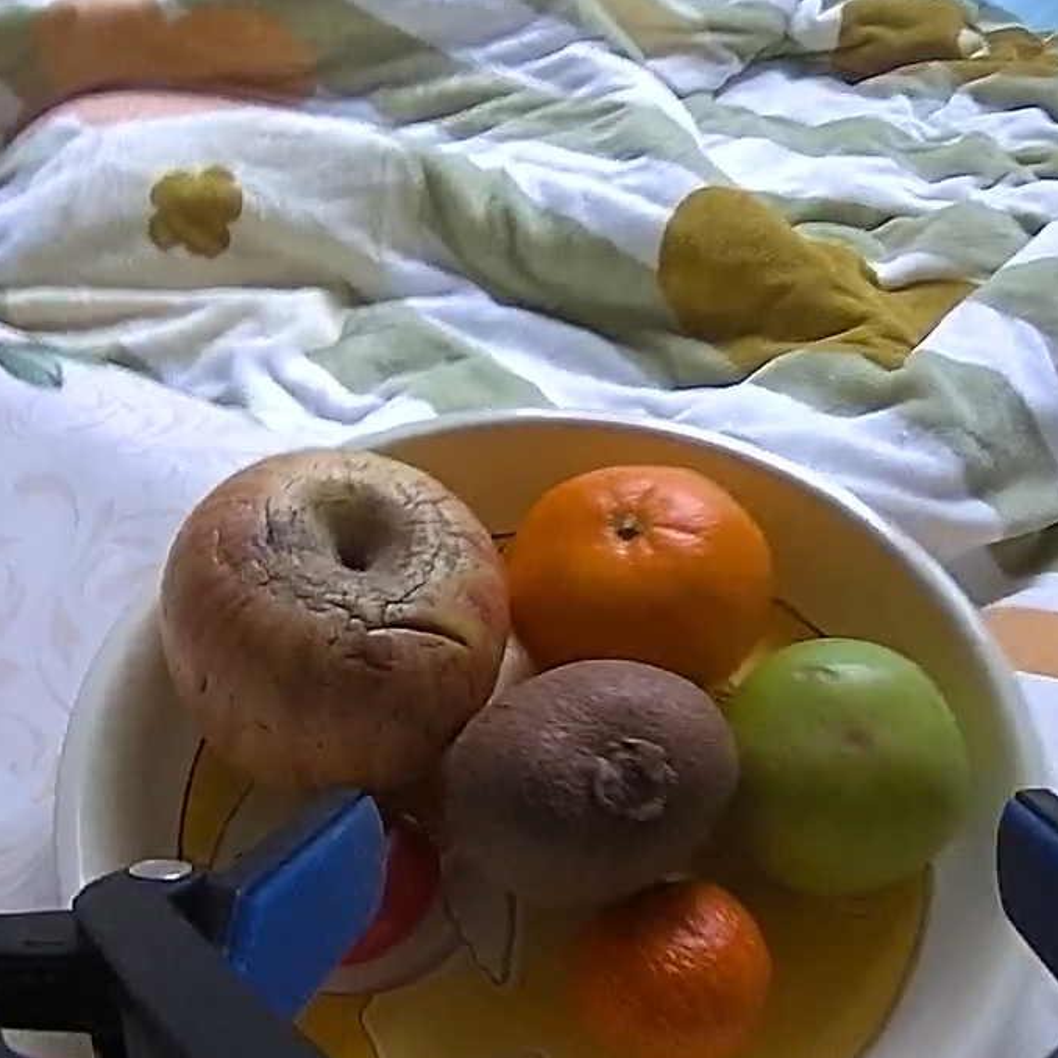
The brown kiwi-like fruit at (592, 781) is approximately 2.0 in in width.
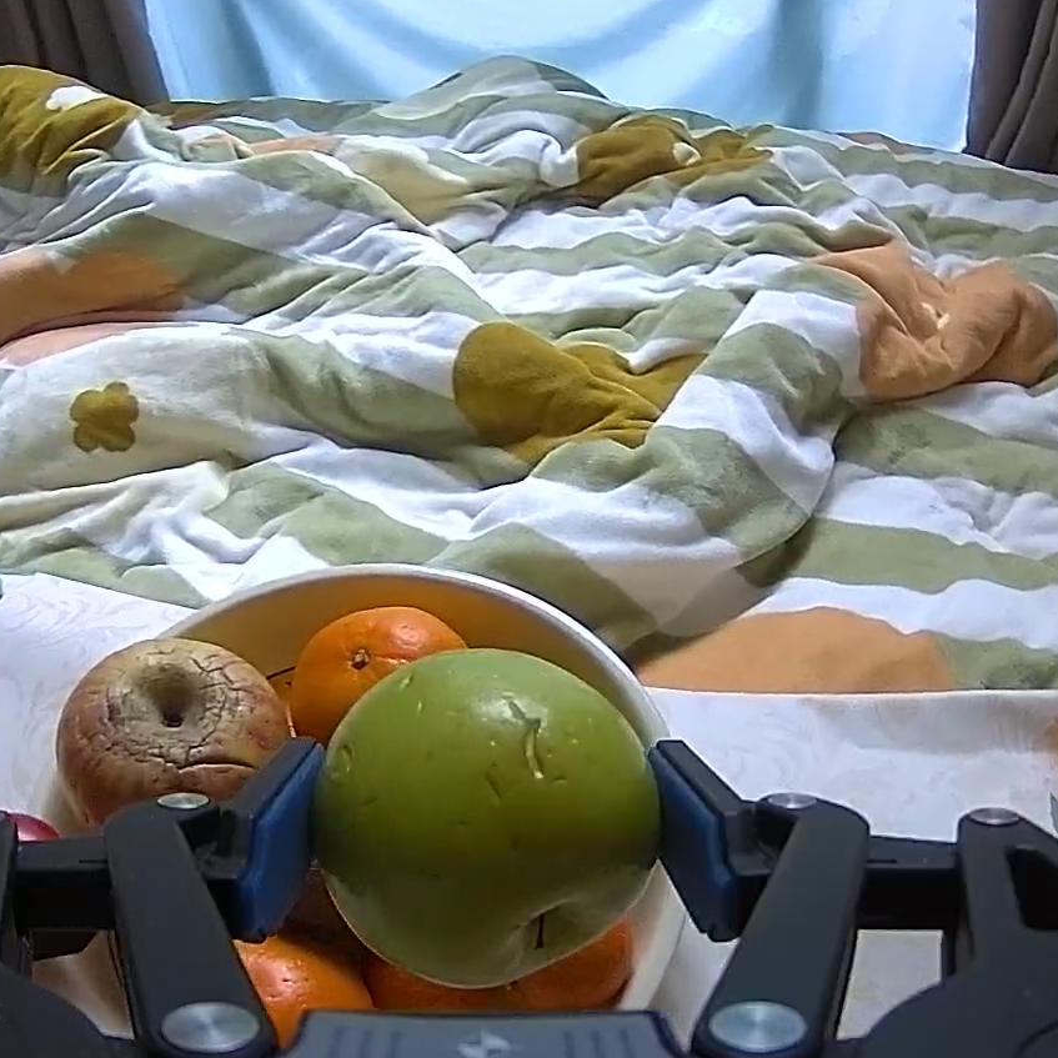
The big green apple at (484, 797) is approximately 1.8 in in width.
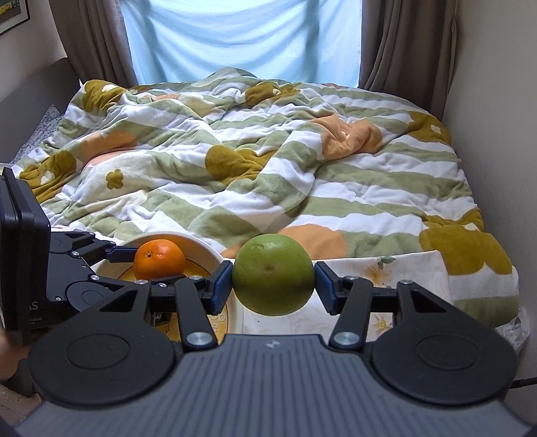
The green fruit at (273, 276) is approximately 1.6 in in width.
